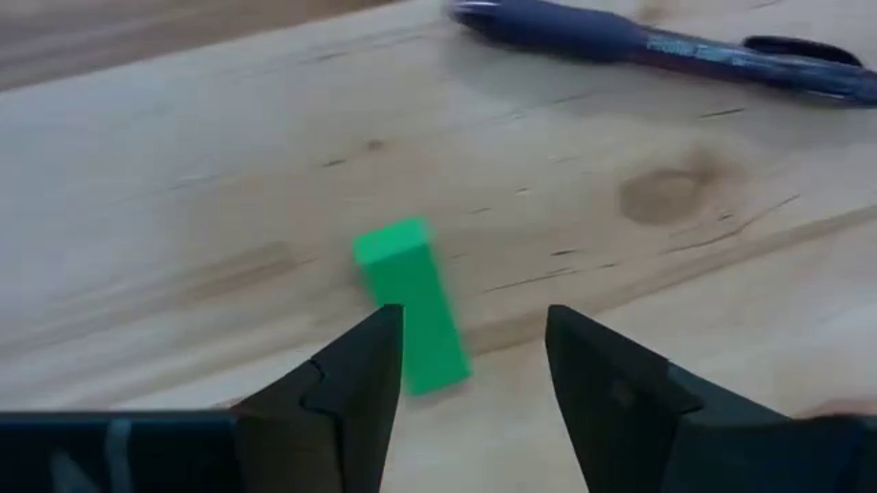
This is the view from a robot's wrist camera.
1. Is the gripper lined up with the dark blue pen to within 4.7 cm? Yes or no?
no
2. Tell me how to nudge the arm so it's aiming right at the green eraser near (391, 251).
left 2.3 cm, up 1.6 cm
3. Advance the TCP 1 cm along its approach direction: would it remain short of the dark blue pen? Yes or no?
yes
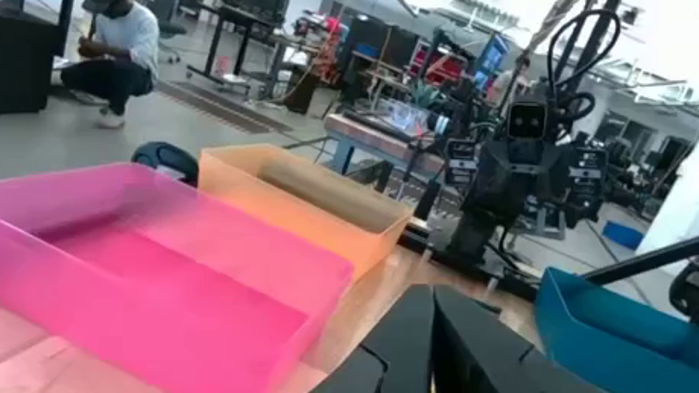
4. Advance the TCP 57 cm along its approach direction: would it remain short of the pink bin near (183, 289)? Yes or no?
no
